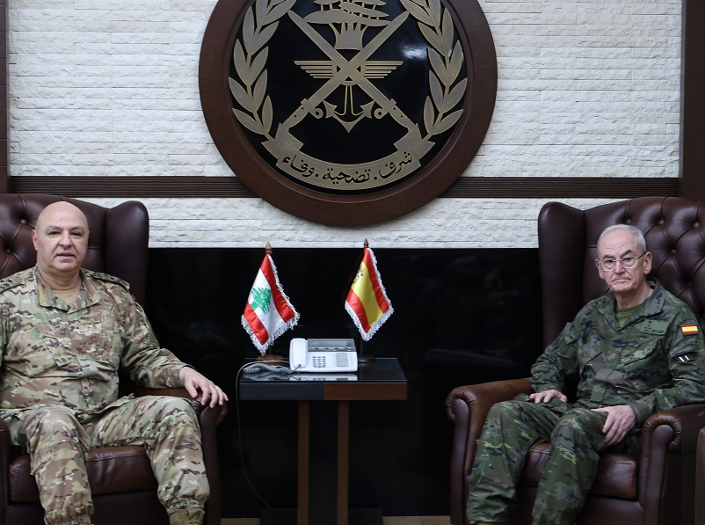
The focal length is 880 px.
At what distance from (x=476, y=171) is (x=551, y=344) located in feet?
2.64

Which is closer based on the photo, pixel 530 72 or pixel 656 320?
pixel 656 320

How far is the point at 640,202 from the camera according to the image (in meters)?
3.44

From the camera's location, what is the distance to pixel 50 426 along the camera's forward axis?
106 inches

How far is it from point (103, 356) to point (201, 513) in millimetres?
664

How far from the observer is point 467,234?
3696 millimetres

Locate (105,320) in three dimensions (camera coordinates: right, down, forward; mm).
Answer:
(-878, 206, 3087)

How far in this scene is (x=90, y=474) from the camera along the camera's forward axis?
107 inches

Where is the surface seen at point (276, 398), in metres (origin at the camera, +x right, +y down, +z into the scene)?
(-0.26, 0.47, 3.01)

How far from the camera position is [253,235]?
3.63 meters

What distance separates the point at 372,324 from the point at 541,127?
44.4 inches

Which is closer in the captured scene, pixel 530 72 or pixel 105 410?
pixel 105 410

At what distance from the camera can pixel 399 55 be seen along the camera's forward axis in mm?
3588

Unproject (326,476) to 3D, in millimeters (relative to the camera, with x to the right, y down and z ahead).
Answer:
(-95, 776, 3200)

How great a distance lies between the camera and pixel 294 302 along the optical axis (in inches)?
141

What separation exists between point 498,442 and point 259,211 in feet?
4.53

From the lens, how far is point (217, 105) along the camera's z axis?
3558 millimetres

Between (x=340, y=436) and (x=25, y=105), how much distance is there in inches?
73.5

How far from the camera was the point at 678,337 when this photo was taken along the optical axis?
3.03m

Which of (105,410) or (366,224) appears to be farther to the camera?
(366,224)

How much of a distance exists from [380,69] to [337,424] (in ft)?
4.73
